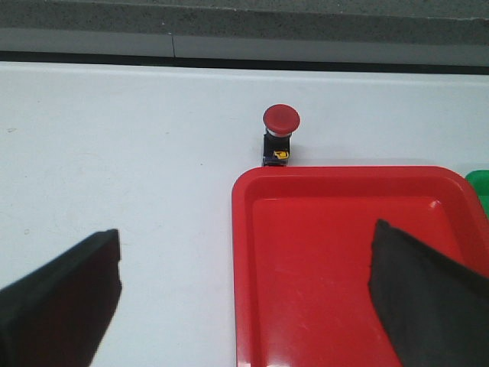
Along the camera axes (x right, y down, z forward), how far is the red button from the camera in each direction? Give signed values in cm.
(3.8, -5.1, 39.4)
